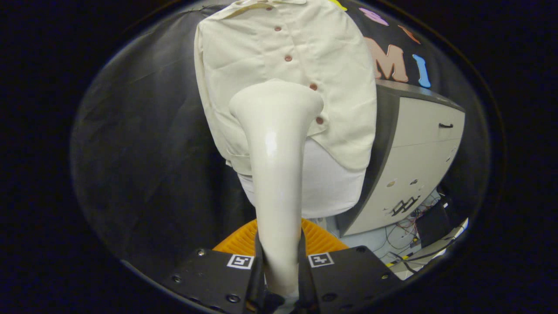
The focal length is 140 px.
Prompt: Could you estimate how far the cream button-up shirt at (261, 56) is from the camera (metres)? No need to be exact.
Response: About 0.19 metres

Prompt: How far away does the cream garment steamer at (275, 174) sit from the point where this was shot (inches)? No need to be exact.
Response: About 4 inches

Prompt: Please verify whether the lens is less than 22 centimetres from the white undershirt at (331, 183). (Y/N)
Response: N

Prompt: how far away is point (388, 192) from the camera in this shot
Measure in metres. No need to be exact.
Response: About 0.39 metres

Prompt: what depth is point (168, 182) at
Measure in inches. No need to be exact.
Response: About 14 inches

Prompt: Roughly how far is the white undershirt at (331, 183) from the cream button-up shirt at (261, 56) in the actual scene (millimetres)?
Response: About 354 millimetres

